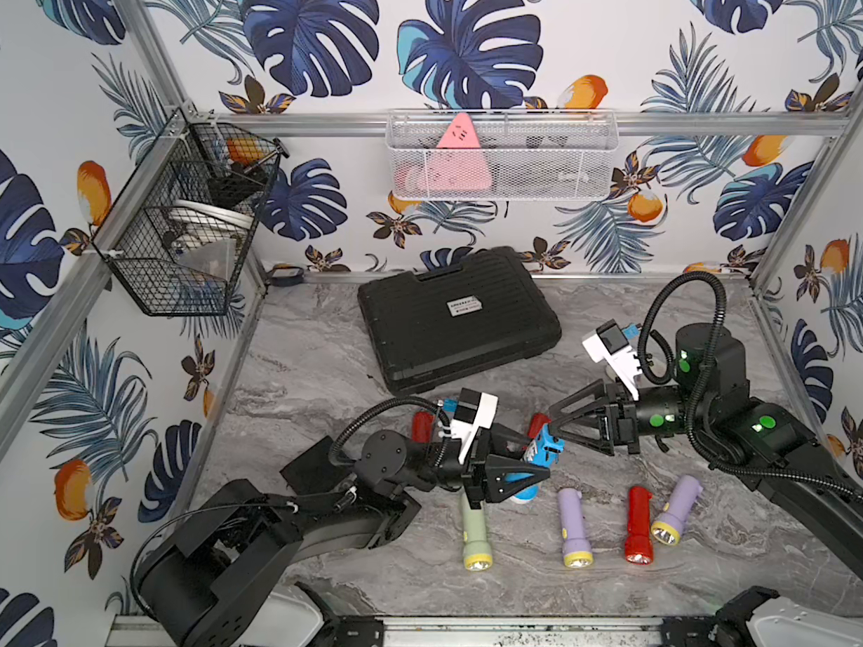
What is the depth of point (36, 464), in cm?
66.8
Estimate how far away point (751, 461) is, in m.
0.524
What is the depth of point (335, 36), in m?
0.848
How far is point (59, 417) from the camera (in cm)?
67.8
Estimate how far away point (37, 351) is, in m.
0.610
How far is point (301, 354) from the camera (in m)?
1.108
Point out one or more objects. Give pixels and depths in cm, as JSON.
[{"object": "red flashlight front", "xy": [640, 549], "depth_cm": 82.9}, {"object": "black wire basket", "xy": [175, 243], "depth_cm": 85.3}, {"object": "pink triangle item", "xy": [458, 164], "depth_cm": 91.2}, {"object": "dark tape roll", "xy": [287, 275], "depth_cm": 123.8}, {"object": "black plastic tool case", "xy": [431, 325], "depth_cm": 106.8}, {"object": "small black box", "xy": [302, 471], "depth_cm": 91.3}]
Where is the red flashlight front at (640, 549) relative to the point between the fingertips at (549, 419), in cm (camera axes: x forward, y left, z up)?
17.6, -16.7, -23.4
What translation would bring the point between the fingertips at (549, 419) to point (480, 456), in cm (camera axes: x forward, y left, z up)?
-1.5, 8.6, -4.2
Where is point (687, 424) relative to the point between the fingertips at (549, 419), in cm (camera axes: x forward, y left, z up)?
-8.2, -14.1, 0.8
